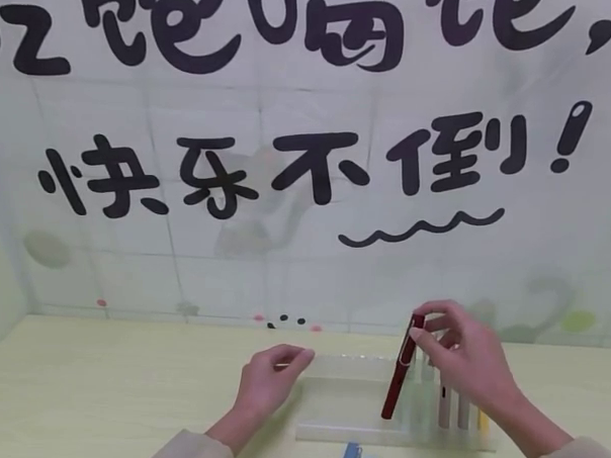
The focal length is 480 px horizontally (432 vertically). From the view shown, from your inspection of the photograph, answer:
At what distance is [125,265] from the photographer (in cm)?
66.4

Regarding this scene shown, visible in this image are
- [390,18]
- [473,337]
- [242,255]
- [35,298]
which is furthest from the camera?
[35,298]

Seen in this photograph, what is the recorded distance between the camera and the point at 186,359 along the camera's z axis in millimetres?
627

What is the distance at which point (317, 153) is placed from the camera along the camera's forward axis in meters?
0.552

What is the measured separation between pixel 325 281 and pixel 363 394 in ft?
0.565

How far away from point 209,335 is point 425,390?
0.314m

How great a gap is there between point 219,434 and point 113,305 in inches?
13.83

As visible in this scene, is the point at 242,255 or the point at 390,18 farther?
the point at 242,255

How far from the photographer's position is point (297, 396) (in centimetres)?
58.5

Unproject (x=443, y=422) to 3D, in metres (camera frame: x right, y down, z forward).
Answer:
(0.154, 0.239, 0.519)

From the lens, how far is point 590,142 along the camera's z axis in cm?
53.0

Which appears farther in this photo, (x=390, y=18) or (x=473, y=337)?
(x=390, y=18)

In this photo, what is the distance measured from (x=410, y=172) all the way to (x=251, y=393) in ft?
1.047

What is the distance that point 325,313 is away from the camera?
27.33 inches

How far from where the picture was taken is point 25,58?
1.703 feet

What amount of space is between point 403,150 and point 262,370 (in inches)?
12.09

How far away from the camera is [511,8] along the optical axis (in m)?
0.463

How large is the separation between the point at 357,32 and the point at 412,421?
0.454 meters

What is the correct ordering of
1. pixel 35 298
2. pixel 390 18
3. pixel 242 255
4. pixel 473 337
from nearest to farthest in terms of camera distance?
1. pixel 473 337
2. pixel 390 18
3. pixel 242 255
4. pixel 35 298

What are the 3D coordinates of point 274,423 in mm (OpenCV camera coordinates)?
(-36, 249, 546)

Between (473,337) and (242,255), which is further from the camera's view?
(242,255)

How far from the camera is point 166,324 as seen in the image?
71.6 centimetres

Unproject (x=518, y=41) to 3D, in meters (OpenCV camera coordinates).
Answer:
(0.207, -0.201, 0.480)
